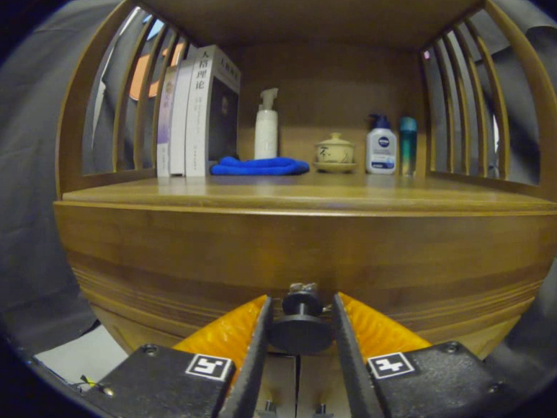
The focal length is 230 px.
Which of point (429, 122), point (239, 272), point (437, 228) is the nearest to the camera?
point (437, 228)

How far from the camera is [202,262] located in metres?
0.151

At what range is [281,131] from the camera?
464 millimetres

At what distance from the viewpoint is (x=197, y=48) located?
1.273 ft

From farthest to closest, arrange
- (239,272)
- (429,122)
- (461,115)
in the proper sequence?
(429,122) > (461,115) > (239,272)

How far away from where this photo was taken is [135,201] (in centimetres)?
15.3

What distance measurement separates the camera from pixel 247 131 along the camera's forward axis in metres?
0.474

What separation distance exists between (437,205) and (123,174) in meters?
0.368

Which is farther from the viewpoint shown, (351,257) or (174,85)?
(174,85)

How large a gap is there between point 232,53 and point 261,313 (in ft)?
1.918

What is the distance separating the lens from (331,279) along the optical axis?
0.459 ft

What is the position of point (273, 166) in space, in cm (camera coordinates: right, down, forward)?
(-0.8, -7.3, 34.9)

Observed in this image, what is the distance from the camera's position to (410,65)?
0.371m

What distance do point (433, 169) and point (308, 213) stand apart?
42.7 cm

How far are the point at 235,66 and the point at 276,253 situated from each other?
0.454 m

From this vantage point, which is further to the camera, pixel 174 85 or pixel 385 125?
pixel 385 125

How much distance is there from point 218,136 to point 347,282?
35.1cm

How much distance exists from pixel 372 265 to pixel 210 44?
593mm

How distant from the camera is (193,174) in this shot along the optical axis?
347mm

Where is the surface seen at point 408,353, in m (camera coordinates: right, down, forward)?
(0.049, 0.066, 0.062)

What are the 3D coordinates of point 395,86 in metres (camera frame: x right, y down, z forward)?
(0.251, -0.313, 0.396)

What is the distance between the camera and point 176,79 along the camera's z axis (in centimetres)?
30.8

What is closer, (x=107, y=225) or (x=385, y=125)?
(x=107, y=225)
